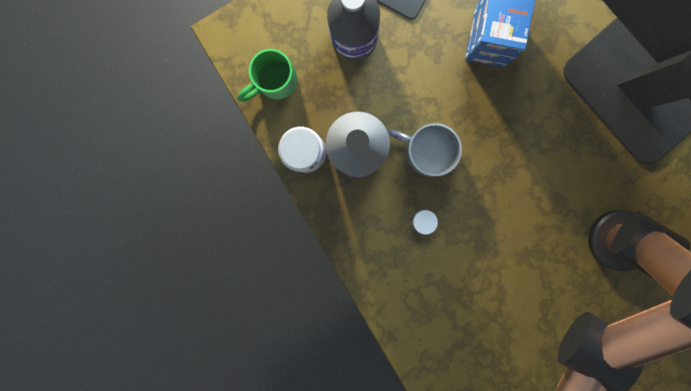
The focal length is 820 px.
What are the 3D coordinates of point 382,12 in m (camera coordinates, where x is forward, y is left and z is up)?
(1.352, -0.060, 0.300)

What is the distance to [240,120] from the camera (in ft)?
6.679

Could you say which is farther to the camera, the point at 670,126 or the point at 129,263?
the point at 129,263

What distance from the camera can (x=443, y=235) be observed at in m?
1.356

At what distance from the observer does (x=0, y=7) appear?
2.042 metres

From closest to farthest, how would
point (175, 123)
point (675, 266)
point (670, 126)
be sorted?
point (675, 266)
point (670, 126)
point (175, 123)

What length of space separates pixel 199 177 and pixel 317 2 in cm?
80.4

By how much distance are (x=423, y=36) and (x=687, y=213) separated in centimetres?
52.1

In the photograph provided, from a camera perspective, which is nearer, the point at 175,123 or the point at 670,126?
the point at 670,126

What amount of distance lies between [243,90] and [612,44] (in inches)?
23.63

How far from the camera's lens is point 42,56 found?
2.042 meters

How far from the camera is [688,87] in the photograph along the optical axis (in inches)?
43.71

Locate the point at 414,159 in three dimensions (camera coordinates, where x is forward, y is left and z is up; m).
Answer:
(1.351, -0.114, 0.059)

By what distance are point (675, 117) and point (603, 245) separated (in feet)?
0.795

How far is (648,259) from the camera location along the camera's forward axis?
1103 mm

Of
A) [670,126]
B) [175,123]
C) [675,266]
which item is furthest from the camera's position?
[175,123]

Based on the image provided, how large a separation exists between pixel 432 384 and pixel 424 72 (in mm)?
515

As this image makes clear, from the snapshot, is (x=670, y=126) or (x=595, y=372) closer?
(x=595, y=372)

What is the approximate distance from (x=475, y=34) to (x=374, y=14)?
19.4 centimetres

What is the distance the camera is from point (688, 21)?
1.037 meters

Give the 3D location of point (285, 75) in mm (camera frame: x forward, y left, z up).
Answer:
(1352, 99, 198)

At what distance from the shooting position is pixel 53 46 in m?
2.041

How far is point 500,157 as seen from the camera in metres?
1.353
